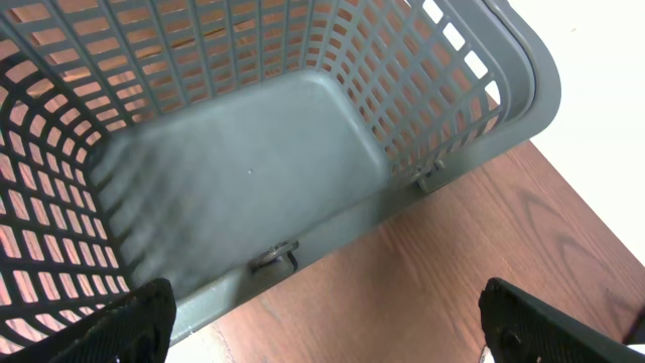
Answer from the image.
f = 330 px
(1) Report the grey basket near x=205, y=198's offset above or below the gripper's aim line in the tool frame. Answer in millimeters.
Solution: Down 127 mm
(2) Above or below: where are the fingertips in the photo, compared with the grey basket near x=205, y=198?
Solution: Below
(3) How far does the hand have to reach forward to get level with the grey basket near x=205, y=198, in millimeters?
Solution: 290 mm
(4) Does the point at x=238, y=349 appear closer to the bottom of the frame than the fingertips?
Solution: Yes
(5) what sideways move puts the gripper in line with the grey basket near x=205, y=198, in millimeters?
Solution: Left 150 mm
